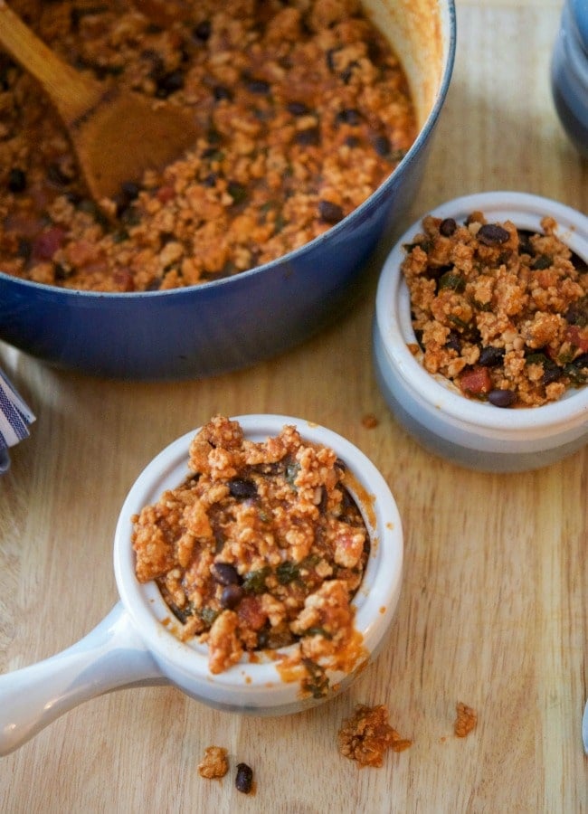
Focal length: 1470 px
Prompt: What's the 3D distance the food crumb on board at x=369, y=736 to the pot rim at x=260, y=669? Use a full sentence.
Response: The distance separating the food crumb on board at x=369, y=736 and the pot rim at x=260, y=669 is roughly 7.3 centimetres.

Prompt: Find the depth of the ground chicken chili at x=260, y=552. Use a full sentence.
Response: The z-distance from the camera to the ground chicken chili at x=260, y=552 is 52.8 centimetres.

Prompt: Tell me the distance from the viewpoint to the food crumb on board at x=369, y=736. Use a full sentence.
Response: The food crumb on board at x=369, y=736 appears at a camera distance of 56.5 centimetres.

